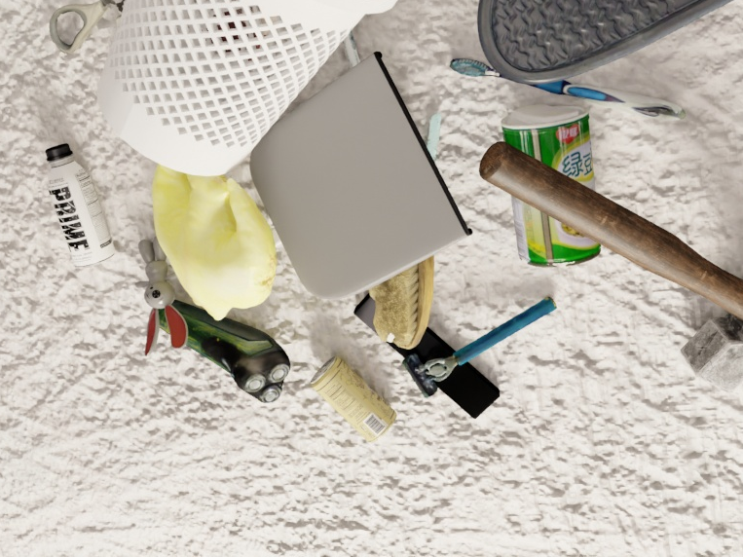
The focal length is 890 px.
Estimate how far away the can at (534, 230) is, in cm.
71.6
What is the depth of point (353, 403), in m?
0.817
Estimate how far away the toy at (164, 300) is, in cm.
84.2
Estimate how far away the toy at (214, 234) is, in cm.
78.5
